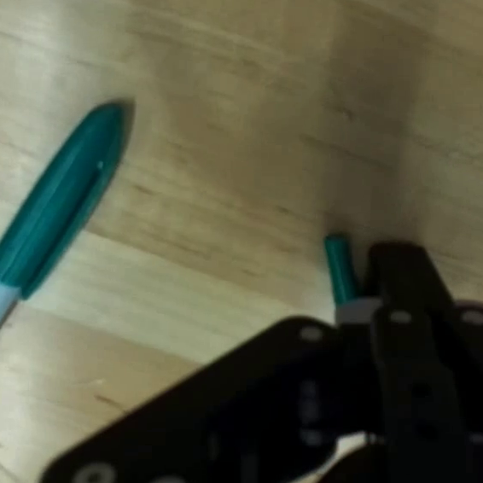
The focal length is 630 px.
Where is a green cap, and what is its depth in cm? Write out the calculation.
Position in the image: (66, 193)
Edges: (8, 285), (123, 104)
Apparent size = √((123 − 8)² + (285 − 104)²) = 214 px
Real size ≈ 5.5 cm
Depth = focal length × real size ÷ apparent size = 630 × 5.5 ÷ 214 = 16.2 cm
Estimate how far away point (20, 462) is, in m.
0.186
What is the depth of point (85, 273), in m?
0.169
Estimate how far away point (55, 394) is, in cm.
18.0
